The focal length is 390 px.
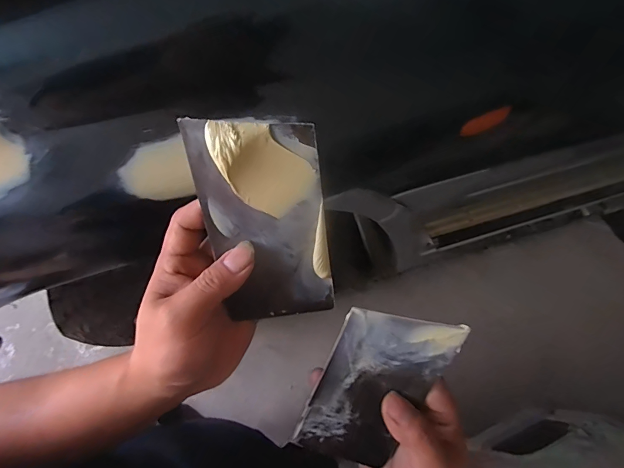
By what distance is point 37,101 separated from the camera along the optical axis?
396 millimetres

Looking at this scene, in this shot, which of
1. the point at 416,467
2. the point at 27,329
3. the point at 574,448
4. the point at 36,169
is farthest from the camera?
the point at 27,329

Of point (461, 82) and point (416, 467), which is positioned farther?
point (461, 82)

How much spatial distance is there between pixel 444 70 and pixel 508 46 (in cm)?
7.5

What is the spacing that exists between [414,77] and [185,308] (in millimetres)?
404

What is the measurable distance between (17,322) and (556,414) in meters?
1.86

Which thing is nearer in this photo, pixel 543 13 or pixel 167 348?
pixel 167 348

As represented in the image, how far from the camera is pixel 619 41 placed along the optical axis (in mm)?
706

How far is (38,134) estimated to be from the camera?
0.41 m

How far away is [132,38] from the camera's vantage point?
40.4 cm

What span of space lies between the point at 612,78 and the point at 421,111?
0.51m

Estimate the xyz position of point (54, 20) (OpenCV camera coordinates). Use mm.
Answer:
(-248, -206, 377)

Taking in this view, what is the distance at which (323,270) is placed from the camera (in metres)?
0.26

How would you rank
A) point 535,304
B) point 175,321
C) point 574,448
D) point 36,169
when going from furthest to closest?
point 535,304, point 574,448, point 36,169, point 175,321

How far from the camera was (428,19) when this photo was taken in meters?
0.45

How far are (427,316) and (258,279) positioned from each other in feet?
4.77

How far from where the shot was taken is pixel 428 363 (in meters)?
0.26

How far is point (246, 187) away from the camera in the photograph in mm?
233

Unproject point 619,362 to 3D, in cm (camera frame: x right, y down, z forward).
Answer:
(129.1, 54.1, 163.7)

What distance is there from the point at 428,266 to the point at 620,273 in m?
0.78

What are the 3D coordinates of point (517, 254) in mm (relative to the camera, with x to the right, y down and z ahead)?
(866, 86, 1643)

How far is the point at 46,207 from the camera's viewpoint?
1.559ft

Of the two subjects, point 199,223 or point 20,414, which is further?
point 20,414
